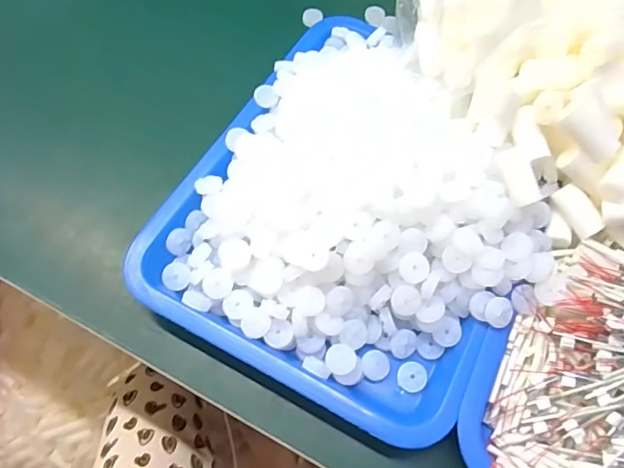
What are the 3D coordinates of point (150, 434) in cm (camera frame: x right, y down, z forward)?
(-17.2, 21.7, 54.9)

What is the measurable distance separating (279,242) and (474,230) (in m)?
0.14

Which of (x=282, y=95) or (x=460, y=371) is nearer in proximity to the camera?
(x=460, y=371)

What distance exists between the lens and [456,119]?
371 millimetres

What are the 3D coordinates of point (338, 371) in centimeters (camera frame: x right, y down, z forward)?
(1.9, 9.5, 34.1)

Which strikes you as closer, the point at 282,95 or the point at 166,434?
the point at 282,95

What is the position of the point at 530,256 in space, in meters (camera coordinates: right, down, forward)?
(0.154, 0.016, 0.335)

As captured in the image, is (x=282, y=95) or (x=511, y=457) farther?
(x=282, y=95)

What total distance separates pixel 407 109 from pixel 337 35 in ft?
0.42

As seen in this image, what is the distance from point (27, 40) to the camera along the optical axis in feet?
2.04

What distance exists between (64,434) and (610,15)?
975 mm

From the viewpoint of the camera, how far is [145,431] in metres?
0.55

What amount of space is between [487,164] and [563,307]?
116mm

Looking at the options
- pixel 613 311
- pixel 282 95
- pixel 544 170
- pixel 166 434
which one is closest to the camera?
pixel 613 311

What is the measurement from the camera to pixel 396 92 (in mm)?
404

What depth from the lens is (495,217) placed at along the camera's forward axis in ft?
1.09

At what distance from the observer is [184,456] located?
0.54m

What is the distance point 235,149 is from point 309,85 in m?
0.09

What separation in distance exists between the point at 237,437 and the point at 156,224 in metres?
0.28

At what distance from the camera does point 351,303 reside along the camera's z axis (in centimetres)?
34.9

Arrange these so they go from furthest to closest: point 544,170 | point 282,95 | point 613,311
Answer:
1. point 282,95
2. point 544,170
3. point 613,311

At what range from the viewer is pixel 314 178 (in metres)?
0.37

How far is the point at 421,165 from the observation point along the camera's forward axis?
13.67 inches
